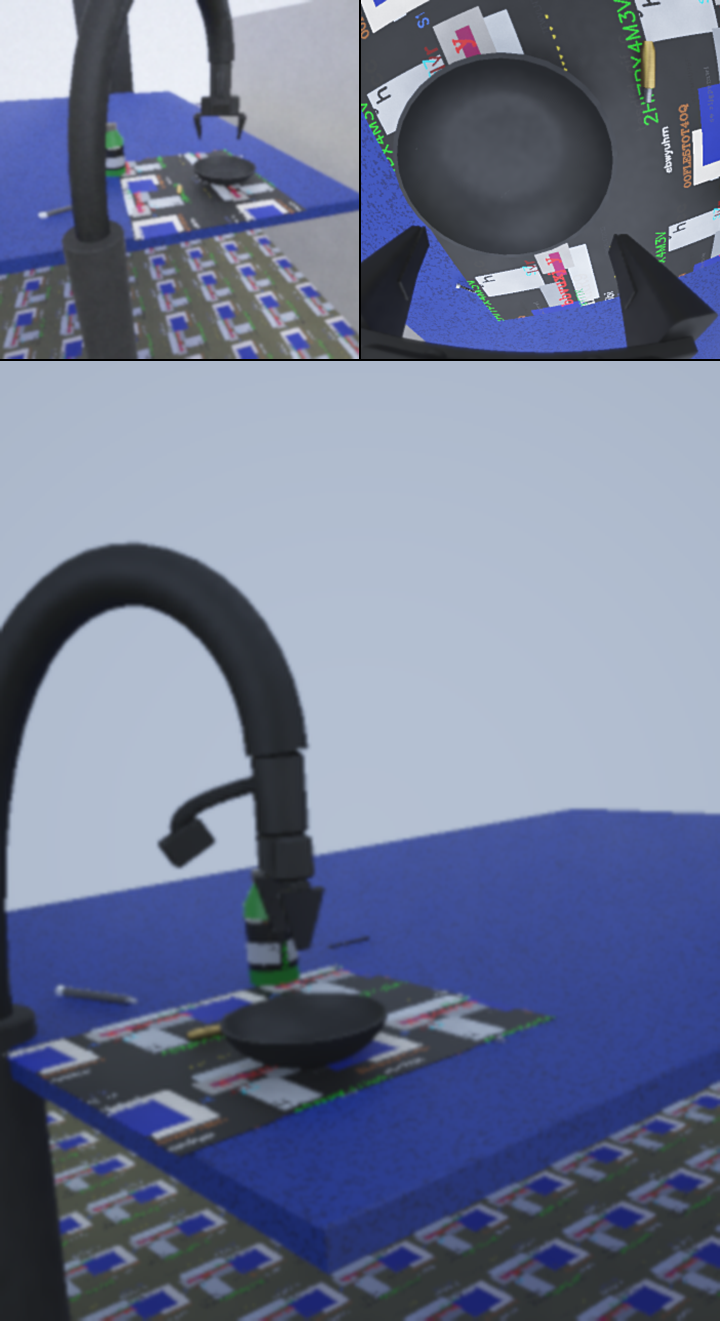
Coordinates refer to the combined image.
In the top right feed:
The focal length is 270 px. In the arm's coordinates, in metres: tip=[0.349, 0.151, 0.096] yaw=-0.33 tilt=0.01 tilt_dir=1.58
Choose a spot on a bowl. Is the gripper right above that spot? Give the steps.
Bowl: at (505, 155)
Where the gripper would land: (523, 150)
Error right in the picture: about -0.012 m
Error up in the picture: about -0.005 m
Picture right, in the arm's axes = (cos(yaw), sin(yaw)) = (cos(-0.33), sin(-0.33)) = (0.946, -0.324)
Picture up, in the arm's axes = (-sin(yaw), cos(yaw)) = (0.324, 0.946)
Move = error right * picture right + error up * picture up = -0.012 * (0.946, -0.324) + (-0.005) * (0.324, 0.946) = (-0.013, -0.001) m
New position = tip + move = (0.349, 0.151) + (-0.013, -0.001) = (0.336, 0.150) m
Distance to move = sqrt((-0.013)^2 + (-0.001)^2) = 0.013 m
Lined up (within 0.02 m)? 0.013 < 0.02, so yes
